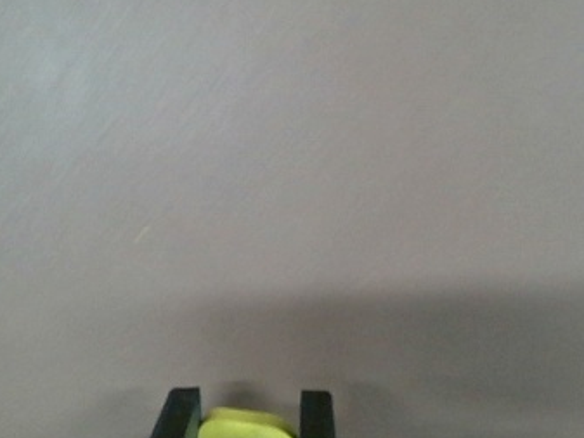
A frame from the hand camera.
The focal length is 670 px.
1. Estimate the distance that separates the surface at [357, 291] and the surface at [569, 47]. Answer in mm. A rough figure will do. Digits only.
88
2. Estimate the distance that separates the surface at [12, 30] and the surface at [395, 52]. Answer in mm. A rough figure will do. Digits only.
104
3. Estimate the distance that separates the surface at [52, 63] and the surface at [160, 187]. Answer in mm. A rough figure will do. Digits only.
45
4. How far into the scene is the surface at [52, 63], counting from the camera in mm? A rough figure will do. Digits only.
180
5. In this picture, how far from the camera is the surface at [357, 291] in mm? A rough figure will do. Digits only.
181
